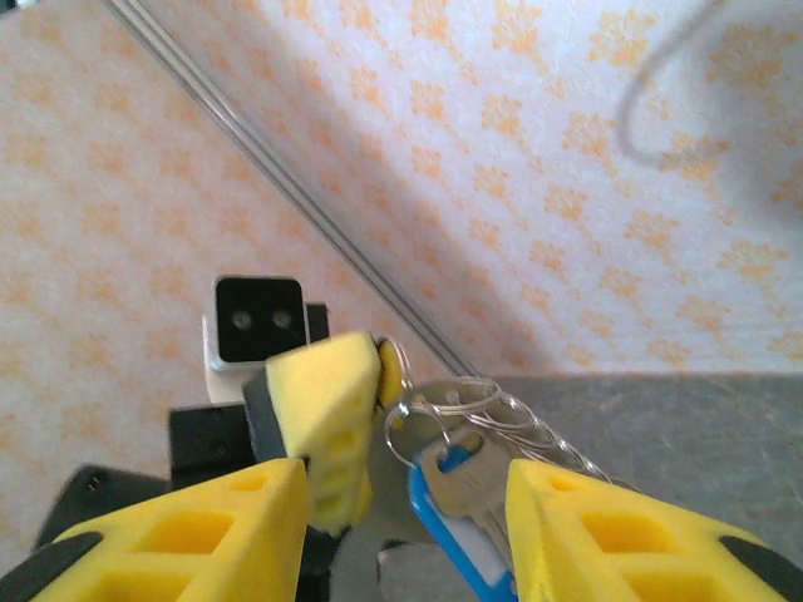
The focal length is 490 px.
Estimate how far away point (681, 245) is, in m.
0.51
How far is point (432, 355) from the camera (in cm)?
96.9
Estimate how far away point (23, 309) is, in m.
0.64
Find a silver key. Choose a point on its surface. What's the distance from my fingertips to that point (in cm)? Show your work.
Where the fingertips would meet: at (408, 481), depth ≈ 9.3 cm
Silver key: at (467, 492), depth ≈ 13.6 cm
Ahead = object depth - fingertip depth = 13.6 - 9.3 = 4.3 cm
Right of the fingertips ≈ 1.7 cm
Down from the fingertips ≈ 1.9 cm
Distance = √(ahead² + right² + down²) = √(4.3² + 1.7² + 1.9²) = 5.0 cm
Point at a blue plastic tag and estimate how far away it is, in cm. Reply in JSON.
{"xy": [464, 542], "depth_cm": 13.2}
